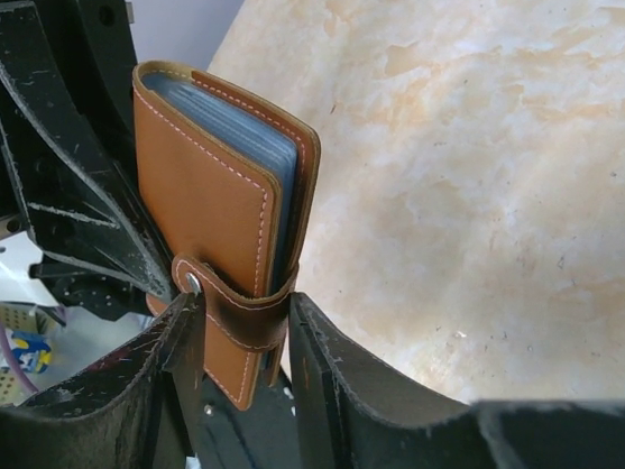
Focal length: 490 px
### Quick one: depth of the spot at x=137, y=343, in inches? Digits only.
3.8

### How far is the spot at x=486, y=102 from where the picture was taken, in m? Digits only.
0.321

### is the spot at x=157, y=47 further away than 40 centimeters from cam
Yes.

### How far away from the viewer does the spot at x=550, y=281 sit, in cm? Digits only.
26.3

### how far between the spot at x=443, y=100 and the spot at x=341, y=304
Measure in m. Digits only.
0.159

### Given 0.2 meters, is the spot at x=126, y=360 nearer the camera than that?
Yes.

